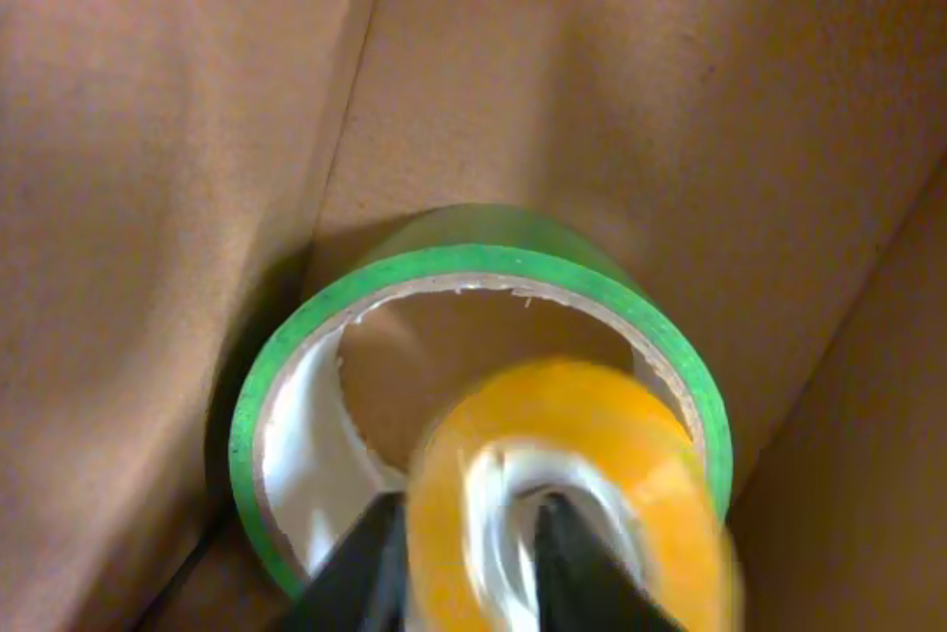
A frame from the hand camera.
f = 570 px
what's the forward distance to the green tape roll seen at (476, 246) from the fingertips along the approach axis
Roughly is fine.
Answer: 1 cm
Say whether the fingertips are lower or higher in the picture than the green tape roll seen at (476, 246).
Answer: lower
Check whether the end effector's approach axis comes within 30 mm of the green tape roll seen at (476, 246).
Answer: no
